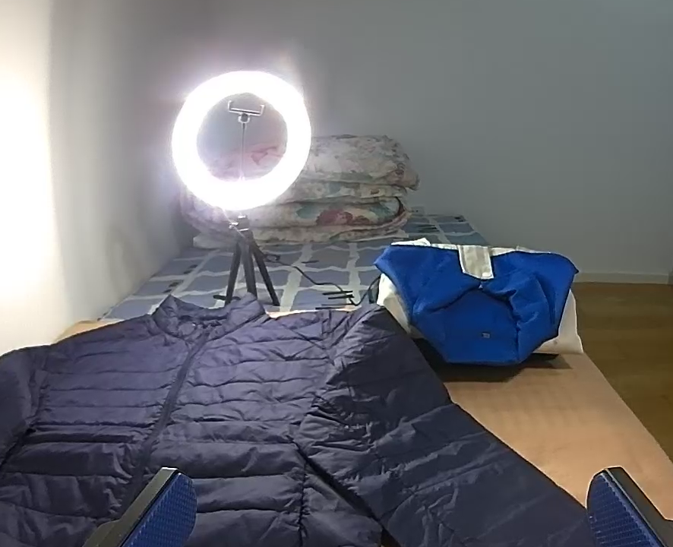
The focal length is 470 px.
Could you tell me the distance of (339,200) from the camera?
1331mm

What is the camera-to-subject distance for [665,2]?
4.788ft

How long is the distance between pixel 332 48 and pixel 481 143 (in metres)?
0.69

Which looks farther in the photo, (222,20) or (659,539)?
(222,20)

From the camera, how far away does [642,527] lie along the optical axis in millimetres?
70

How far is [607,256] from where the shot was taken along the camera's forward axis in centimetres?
182.9

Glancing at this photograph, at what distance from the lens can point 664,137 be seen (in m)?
1.66

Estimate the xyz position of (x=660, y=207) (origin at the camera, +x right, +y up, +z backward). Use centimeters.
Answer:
(144.9, 35.3, -174.8)

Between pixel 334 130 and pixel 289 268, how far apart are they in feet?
2.58

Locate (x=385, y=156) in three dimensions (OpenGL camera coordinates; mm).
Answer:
(135, 340, -1316)

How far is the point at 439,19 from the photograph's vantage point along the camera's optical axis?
158.7 cm

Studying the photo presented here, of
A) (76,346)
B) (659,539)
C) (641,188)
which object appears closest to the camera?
(659,539)

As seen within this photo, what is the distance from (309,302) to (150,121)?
0.68m

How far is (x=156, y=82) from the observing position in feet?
3.74

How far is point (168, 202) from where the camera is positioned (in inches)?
49.55

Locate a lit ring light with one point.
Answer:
(241, 150)

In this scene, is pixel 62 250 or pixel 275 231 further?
pixel 275 231

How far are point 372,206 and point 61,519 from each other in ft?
3.77
